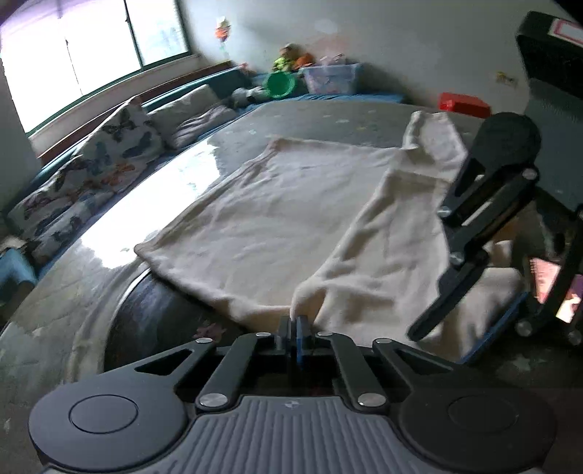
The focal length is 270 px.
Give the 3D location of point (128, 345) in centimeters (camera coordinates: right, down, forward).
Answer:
(-14.4, 7.6, 19.5)

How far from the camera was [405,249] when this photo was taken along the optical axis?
212mm

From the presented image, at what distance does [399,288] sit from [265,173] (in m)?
0.233

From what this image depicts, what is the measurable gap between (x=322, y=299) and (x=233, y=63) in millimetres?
2867

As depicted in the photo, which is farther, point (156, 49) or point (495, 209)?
point (156, 49)

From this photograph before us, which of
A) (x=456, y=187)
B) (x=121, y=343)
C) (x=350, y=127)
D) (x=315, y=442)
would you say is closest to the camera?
(x=315, y=442)

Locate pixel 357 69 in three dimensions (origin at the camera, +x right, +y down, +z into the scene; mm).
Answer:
(460, -1378, 1608)

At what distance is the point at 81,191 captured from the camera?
116.4 centimetres

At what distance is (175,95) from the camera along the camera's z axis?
1.660 m

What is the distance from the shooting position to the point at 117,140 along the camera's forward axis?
1296 millimetres

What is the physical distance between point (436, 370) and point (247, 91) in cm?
236.6

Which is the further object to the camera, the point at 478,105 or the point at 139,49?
the point at 139,49

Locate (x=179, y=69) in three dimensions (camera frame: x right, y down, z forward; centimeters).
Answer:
(-120.3, -195.9, 213.0)

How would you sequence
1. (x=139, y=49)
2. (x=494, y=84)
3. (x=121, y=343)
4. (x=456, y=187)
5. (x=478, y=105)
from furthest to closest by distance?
1. (x=139, y=49)
2. (x=494, y=84)
3. (x=478, y=105)
4. (x=121, y=343)
5. (x=456, y=187)

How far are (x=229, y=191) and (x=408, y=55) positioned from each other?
1.998 meters

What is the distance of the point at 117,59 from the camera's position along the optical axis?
163.7 cm

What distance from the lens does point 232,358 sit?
9.0 centimetres

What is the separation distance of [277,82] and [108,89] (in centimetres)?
153.9

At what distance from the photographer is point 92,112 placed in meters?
1.603

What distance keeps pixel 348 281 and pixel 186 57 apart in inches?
123.55

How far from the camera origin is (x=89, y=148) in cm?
116.9

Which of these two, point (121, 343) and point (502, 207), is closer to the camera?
point (502, 207)

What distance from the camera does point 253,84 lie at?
83.25 inches
